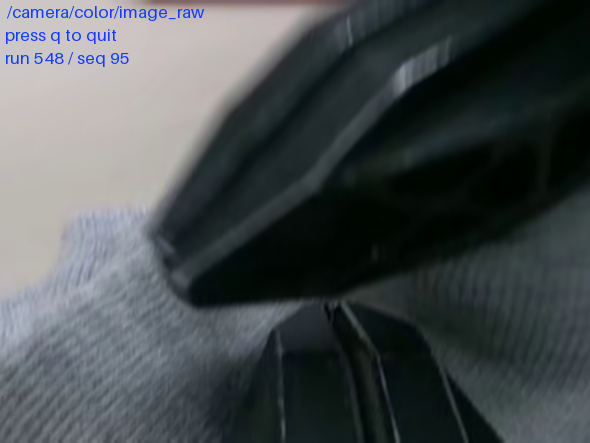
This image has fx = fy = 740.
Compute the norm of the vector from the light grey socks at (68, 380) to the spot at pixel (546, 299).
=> 57 mm
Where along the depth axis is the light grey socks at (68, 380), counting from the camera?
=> 79 mm
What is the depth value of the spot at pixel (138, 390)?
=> 81 mm
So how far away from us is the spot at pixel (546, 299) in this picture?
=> 90 mm
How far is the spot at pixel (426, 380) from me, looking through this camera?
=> 74 mm
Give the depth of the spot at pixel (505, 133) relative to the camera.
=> 72 mm
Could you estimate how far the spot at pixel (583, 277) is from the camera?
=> 89 mm
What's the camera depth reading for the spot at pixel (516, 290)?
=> 91 mm
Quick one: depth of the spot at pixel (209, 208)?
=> 77 mm
